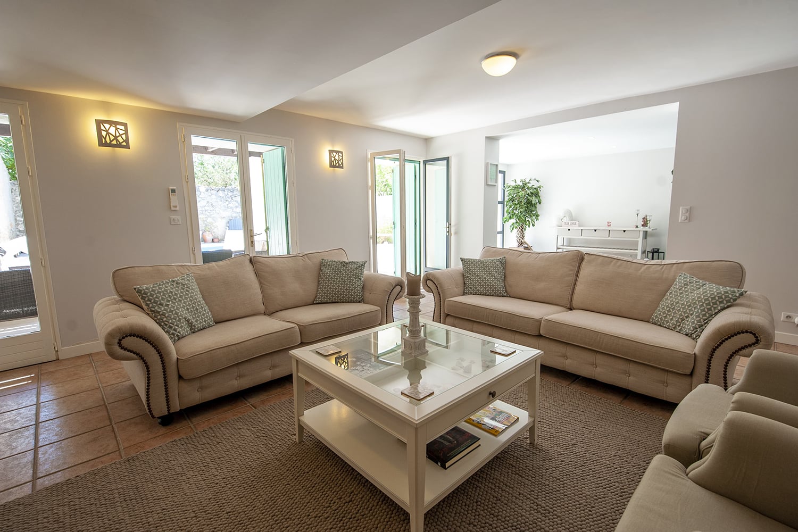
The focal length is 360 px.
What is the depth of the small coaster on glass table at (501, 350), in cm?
197.9
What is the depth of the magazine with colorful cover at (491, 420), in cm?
186.8
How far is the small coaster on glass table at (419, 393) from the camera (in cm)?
151.9
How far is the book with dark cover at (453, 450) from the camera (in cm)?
163.0
